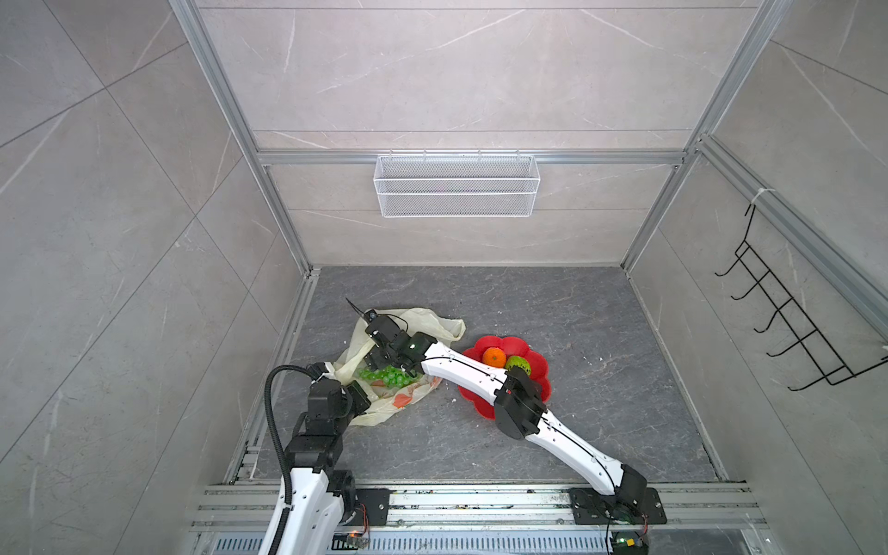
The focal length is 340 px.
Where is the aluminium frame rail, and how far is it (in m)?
(311, 274), 1.243 m
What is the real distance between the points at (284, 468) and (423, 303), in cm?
66.6
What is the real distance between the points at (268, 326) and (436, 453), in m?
0.644
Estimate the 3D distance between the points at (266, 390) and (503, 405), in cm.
41.8
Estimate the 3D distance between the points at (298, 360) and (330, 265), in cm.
39.0
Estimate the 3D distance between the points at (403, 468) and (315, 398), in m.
0.331
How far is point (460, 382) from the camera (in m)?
0.691
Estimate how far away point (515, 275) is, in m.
1.208
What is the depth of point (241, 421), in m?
0.907
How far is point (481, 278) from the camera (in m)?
1.197
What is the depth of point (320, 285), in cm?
118.3
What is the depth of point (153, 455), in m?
0.648
